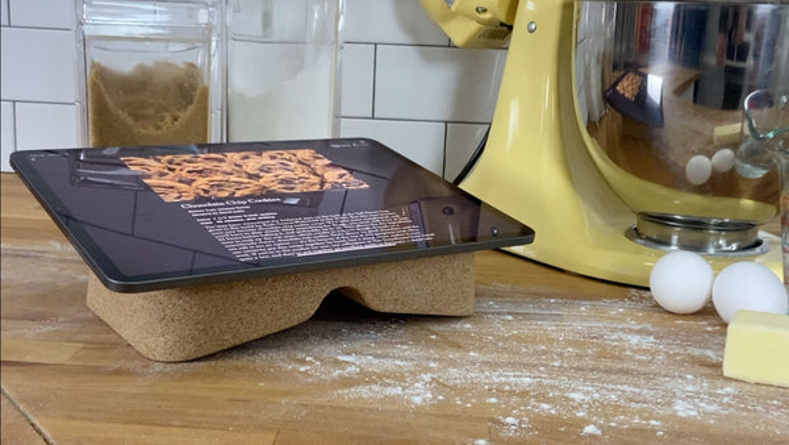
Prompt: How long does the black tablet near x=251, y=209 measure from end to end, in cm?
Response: About 29.1 cm

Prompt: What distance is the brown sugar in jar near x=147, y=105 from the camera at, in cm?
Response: About 105.6 cm

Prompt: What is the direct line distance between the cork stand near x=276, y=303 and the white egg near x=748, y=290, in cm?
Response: About 28.2 cm

